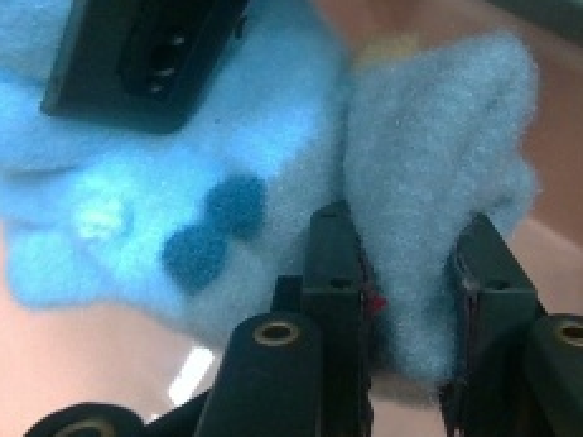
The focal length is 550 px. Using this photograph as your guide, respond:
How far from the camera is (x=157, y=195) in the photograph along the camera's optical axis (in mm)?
116

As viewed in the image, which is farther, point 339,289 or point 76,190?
point 76,190

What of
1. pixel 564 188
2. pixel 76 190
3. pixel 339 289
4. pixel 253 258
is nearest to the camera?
pixel 339 289

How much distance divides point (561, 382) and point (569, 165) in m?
0.093

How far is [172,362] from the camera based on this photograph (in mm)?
184

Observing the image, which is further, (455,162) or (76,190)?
(76,190)

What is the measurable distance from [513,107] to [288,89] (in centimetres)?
4.1

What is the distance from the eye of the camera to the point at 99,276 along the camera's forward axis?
0.119 metres

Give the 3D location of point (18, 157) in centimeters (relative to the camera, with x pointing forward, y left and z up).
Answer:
(11.2, 5.3, 1.2)

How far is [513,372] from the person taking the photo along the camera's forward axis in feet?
0.240

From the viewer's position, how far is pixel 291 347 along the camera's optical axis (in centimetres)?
6.6

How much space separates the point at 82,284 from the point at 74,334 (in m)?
0.087

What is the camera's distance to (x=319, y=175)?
0.327 ft

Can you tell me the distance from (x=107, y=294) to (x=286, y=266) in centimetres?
4.7

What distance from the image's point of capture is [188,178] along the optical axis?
0.372ft

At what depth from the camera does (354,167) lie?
9.6 cm

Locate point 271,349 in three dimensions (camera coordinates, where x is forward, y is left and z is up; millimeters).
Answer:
(66, 2, -16)

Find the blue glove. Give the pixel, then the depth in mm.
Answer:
(225, 155), 103 mm
